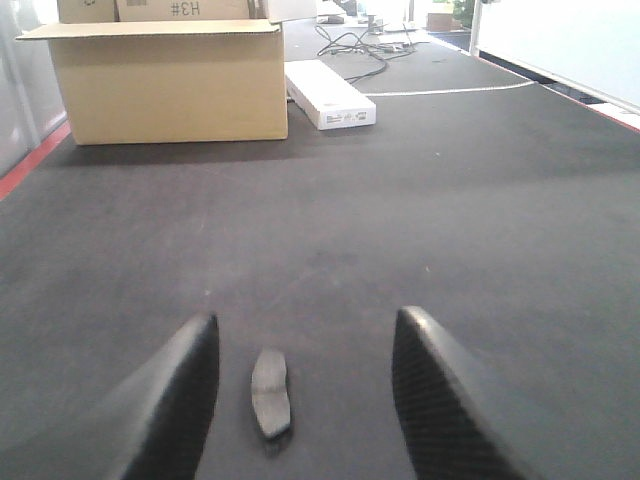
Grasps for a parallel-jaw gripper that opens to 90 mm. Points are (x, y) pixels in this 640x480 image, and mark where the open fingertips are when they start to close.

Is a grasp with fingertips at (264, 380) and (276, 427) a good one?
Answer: No

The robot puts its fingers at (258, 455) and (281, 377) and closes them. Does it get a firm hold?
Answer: No

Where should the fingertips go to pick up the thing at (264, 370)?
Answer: [[240, 399], [299, 394]]

